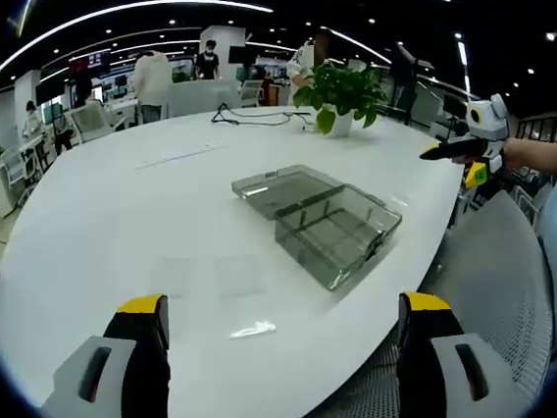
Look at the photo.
- point (441,99) observed depth: 3.22 m.
- point-to-point distance point (221,127)–point (441,99): 5.28 m.
- point (182,155) camera distance: 0.50 m.
- depth gap point (379,189) vs point (192,344): 0.28 m.
- farthest of point (295,320) and point (221,127): Point (221,127).
- sensor-to-point (403,52) distance: 1.32 m.
